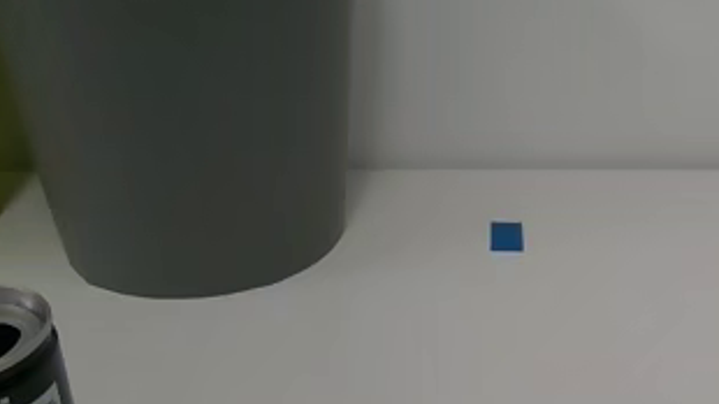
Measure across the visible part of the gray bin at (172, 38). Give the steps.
Physical size ≈ 16.0 cm
Opposite edges: (3, 48), (346, 56)
Size in pixels = sqrt((346 - 3)^2 + (56 - 48)^2) = 343 px
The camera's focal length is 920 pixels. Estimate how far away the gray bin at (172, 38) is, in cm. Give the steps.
Depth = focal length * physical size / size in pixels = 920 * 16.0 / 343 = 42.9 cm
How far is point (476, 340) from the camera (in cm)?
44.3
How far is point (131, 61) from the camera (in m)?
0.402
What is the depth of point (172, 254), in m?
0.459
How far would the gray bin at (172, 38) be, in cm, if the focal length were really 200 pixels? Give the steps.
Depth = focal length * physical size / size in pixels = 200 * 16.0 / 343 = 9.3 cm
